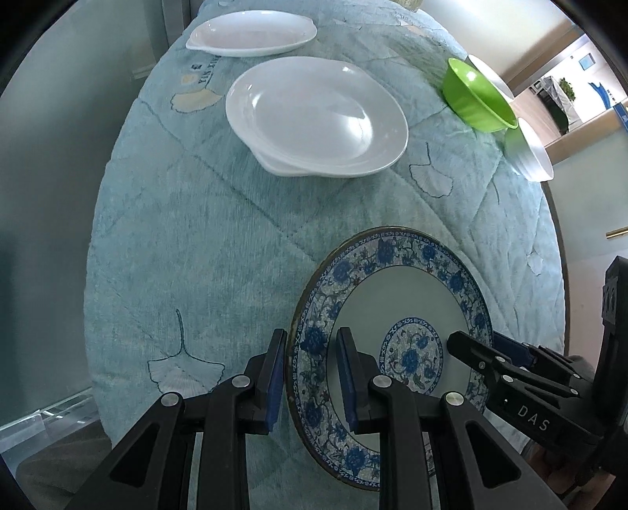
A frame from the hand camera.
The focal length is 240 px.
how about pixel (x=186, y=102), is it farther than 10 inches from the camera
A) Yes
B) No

B

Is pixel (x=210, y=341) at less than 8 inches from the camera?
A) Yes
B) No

A

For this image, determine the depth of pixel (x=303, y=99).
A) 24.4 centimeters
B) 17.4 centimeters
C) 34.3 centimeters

B

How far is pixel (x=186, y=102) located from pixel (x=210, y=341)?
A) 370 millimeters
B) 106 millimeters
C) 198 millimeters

C

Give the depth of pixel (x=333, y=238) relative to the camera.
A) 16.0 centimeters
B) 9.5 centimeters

A

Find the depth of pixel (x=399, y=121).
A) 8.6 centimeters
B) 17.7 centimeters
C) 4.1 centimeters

B

